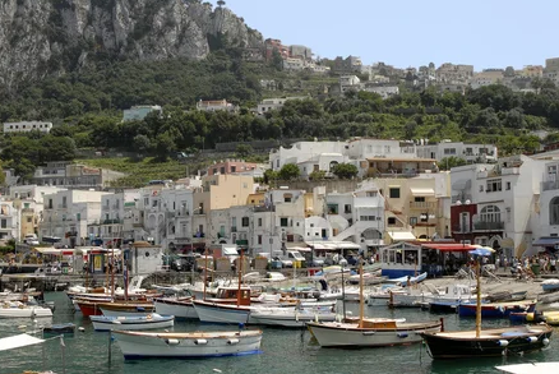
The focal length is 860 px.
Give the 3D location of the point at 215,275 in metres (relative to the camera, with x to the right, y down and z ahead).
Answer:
(-5.29, 7.23, 70.02)

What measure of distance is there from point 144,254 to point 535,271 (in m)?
33.6

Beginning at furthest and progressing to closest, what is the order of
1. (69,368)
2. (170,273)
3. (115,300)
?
(170,273) > (115,300) > (69,368)

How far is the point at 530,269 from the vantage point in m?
59.3

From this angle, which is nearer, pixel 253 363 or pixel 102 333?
pixel 253 363

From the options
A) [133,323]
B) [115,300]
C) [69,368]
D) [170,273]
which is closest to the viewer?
[69,368]

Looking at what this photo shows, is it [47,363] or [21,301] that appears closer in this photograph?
[47,363]

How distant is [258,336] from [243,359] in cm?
159

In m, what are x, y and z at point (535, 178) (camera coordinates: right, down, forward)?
(20.83, -0.72, 70.49)

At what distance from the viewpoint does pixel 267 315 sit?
150 feet

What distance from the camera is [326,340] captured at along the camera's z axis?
37.5 meters

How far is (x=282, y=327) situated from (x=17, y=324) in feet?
51.2

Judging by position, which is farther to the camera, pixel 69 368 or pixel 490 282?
pixel 490 282

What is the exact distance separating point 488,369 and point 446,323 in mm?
13906

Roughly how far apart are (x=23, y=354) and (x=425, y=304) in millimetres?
26864

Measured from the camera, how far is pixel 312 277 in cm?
6622

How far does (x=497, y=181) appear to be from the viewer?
71.5 meters

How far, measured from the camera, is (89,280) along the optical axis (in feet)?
233

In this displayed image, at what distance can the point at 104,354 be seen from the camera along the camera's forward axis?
3668 cm

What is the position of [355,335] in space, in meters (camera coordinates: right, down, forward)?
(3.28, 6.39, 37.01)

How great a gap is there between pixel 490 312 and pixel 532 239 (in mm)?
24852

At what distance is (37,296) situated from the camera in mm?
59749

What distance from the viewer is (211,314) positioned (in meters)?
46.4
